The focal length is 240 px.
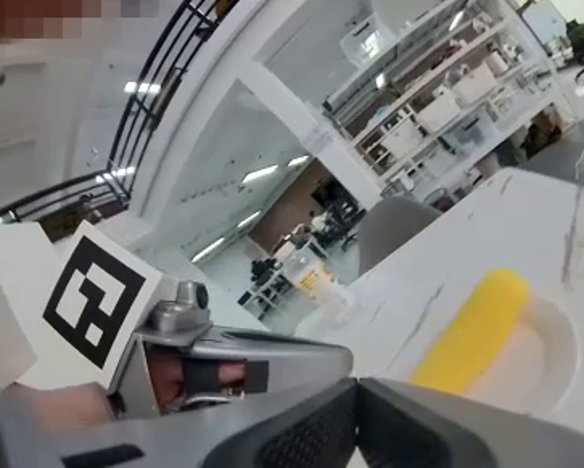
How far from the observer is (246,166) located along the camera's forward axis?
193.95 inches

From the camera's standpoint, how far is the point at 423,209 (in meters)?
0.706

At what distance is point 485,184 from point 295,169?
4.916 m

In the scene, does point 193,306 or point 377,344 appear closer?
point 193,306

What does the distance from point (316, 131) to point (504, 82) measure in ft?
5.556

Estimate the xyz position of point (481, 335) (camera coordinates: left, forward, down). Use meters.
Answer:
(-0.154, 0.149, 0.083)

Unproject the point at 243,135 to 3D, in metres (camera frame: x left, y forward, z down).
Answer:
(0.810, 3.945, -1.577)

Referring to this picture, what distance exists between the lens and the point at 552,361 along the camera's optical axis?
101 mm

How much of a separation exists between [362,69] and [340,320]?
7.138 feet

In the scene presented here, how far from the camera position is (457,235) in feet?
1.180

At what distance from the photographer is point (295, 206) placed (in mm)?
5455

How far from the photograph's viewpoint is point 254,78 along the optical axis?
2164 millimetres

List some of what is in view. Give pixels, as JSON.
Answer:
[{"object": "corn cob", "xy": [473, 330]}]

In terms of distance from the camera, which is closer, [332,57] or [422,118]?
[422,118]

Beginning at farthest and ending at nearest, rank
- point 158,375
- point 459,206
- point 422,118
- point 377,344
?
point 422,118 → point 459,206 → point 377,344 → point 158,375

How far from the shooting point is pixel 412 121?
6.149 feet

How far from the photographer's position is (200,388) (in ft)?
0.402

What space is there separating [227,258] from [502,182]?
215.48 inches
